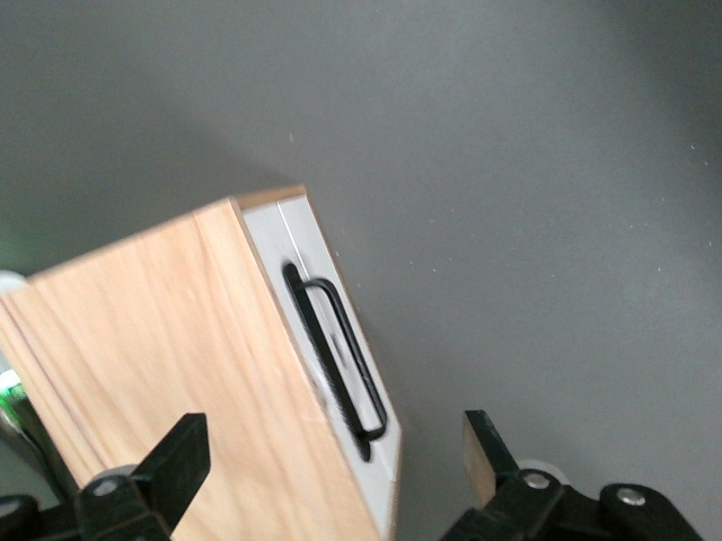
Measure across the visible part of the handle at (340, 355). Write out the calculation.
True size: about 3.8 cm
Edges: (322, 363), (359, 348)
Apparent size = sqrt((359 - 322)^2 + (363 - 348)^2) = 40 px
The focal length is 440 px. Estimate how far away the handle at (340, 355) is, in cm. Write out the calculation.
Depth = focal length * true size / apparent size = 440 * 3.8 / 40 = 41.8 cm
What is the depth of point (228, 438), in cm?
38.0
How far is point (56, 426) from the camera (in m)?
0.406
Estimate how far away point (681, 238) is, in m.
0.481
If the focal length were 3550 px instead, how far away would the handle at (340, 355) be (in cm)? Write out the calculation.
Depth = focal length * true size / apparent size = 3550 * 3.8 / 40 = 337.2 cm
